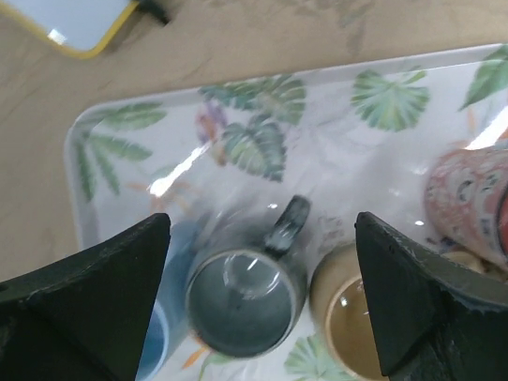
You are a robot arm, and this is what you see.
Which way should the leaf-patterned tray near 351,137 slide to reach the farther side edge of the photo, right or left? Left.
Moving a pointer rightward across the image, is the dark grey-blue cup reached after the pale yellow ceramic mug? No.
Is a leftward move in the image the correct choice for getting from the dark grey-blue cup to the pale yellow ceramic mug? No.
